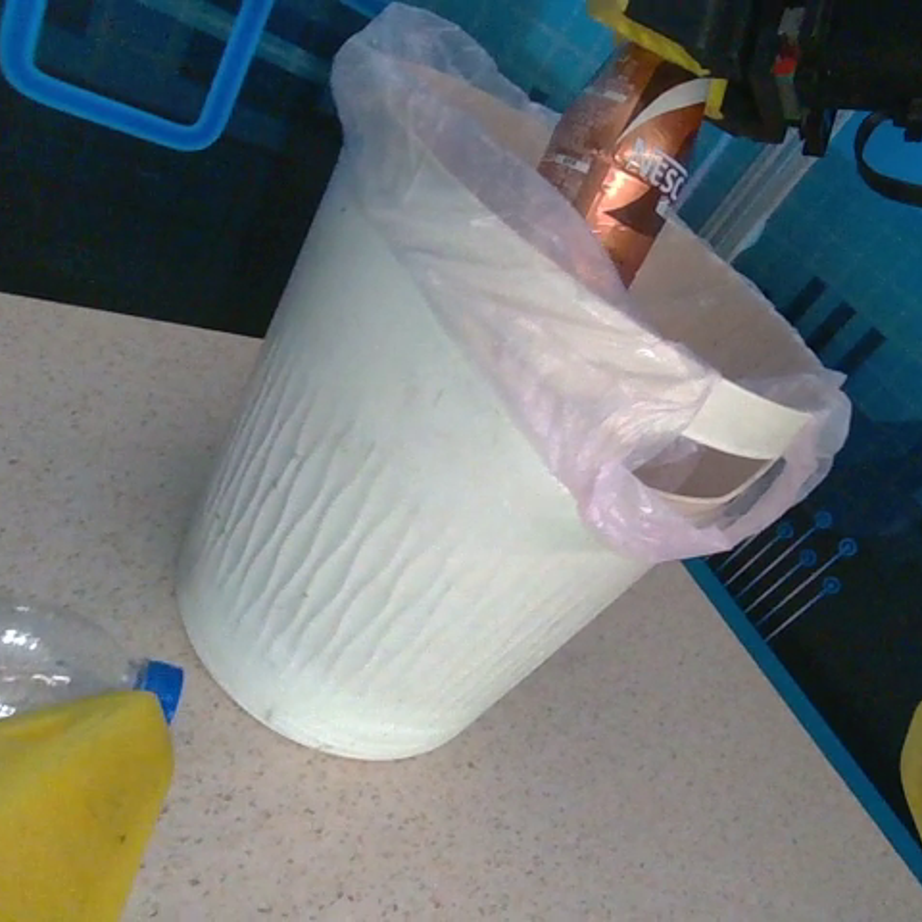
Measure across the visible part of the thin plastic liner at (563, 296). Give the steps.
Physical size ≈ 26.0 cm
Endpoints: (335, 62), (777, 516)
Apparent size = √((777 - 335)² + (516 - 62)²) = 634 px
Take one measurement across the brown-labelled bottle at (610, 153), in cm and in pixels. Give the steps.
Physical size ≈ 5.6 cm
Endpoints: (557, 127), (680, 189)
Apparent size = √((680 - 557)² + (189 - 127)²) = 138 px
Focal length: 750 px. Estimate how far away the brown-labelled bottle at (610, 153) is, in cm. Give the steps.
Depth = focal length × physical size / apparent size = 750 × 5.6 / 138 = 30.4 cm
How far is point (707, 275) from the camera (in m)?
0.46
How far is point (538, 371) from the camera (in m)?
0.25
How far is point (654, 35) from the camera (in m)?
0.28
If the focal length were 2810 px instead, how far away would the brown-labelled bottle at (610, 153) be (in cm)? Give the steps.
Depth = focal length × physical size / apparent size = 2810 × 5.6 / 138 = 114.0 cm
